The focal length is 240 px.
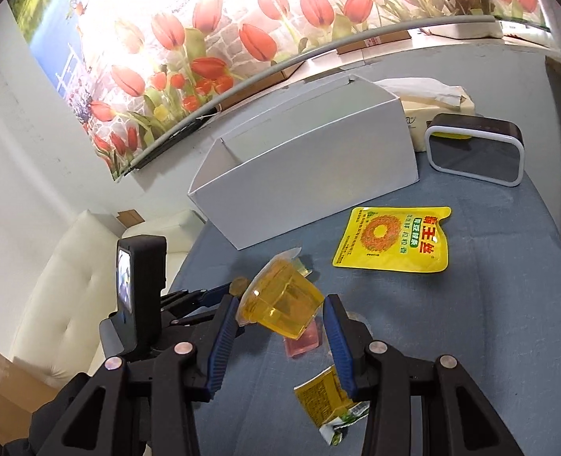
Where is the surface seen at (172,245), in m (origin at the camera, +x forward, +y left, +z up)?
(1.001, 0.479, -0.075)

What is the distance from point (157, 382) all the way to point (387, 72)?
0.558 metres

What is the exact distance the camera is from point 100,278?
0.981 meters

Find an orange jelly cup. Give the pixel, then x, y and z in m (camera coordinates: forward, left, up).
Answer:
(285, 304), at (0.115, -0.002, -0.037)

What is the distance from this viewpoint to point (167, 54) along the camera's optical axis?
429 mm

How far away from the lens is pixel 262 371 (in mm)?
216

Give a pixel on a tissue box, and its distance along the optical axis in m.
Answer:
[437, 108], 0.248 m

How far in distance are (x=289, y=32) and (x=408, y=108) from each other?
0.966ft

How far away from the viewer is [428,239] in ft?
0.678

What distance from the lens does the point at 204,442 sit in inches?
6.89

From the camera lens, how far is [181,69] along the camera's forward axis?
1.512 feet

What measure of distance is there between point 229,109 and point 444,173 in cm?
53.6

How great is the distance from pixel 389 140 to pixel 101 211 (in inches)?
59.14

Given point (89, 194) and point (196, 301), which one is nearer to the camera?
point (196, 301)

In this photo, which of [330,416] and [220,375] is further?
[330,416]

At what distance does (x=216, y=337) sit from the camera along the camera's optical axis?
8.2 centimetres

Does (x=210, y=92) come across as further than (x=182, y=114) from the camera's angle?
No

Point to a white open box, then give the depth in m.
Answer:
(303, 171), 0.279 m

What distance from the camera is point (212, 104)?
51.8cm

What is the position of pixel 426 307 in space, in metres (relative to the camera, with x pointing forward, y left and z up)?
(0.181, -0.131, -0.070)
